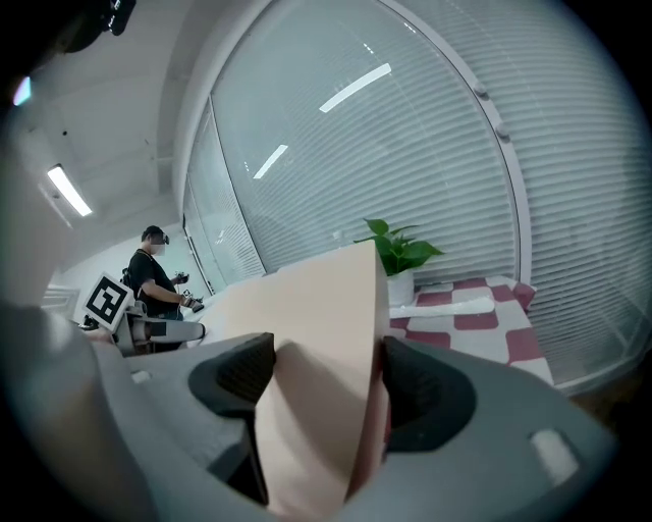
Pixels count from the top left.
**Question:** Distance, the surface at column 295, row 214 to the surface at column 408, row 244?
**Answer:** 440 millimeters

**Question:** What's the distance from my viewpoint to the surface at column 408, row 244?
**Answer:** 317 millimeters

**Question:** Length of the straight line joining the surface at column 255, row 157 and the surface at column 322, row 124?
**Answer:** 398 millimeters

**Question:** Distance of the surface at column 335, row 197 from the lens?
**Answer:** 474 millimeters

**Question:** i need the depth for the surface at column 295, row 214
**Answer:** 598 millimeters

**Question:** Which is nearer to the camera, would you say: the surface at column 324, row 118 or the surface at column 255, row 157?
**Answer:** The surface at column 324, row 118

